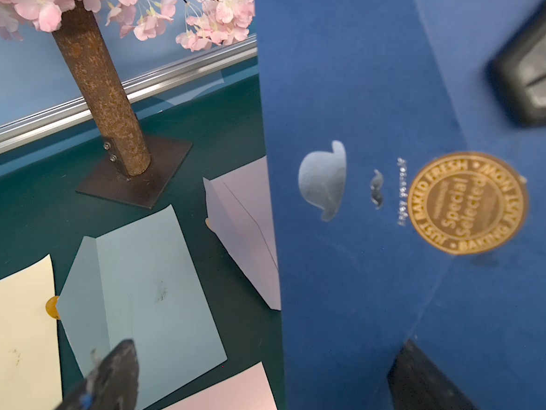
For pointing straight at the round gold seal, is the needed shift up or down in the camera frame? up
Is the fingertip distance to the lavender envelope seen at x=239, y=203 shorter than 20cm? no
With respect to the gripper, is the round gold seal located on the left or on the right? right
